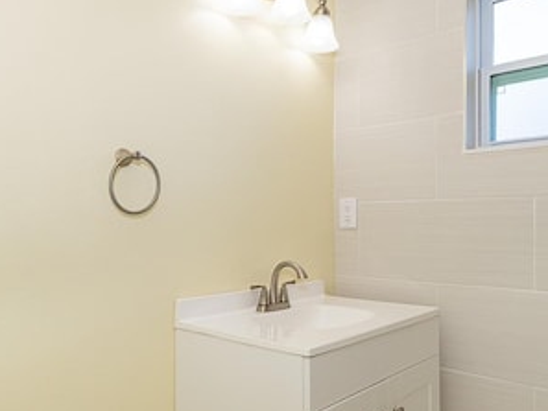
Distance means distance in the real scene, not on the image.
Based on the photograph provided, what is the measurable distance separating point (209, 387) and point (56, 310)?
0.45m

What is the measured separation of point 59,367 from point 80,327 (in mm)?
105

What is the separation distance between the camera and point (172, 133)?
139 cm

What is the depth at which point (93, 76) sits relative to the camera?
47.3 inches

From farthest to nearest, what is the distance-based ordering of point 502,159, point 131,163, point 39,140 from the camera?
point 502,159
point 131,163
point 39,140

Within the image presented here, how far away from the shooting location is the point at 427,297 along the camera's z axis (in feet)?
5.96

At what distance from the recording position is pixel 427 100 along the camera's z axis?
73.1 inches

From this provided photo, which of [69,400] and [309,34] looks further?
[309,34]

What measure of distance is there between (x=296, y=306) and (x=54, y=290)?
90 centimetres

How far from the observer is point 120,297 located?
1.22 m

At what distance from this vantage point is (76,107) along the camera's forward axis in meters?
1.16

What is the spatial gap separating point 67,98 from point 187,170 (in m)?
0.41

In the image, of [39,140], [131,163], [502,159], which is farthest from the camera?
[502,159]

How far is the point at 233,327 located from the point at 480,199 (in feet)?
3.15

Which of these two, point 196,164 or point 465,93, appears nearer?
point 196,164

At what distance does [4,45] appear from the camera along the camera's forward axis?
103 cm

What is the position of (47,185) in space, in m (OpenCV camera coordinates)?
(-0.54, -0.05, 1.09)

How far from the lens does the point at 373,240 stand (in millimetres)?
1951

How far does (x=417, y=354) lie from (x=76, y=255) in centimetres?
107

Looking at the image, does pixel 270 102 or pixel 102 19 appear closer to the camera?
pixel 102 19

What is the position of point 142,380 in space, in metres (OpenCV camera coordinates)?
(-0.36, 0.48, 1.26)

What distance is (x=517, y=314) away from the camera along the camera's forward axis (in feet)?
5.39

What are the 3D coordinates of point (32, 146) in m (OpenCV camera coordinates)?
(-0.56, -0.14, 1.07)
